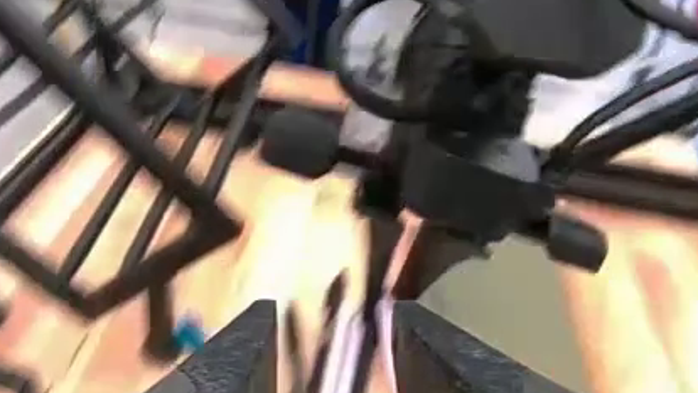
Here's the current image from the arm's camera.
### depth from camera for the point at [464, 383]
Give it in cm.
Approx. 7.3 cm.

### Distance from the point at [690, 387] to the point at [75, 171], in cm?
Approx. 58.4 cm.

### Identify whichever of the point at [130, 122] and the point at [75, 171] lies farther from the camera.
The point at [75, 171].

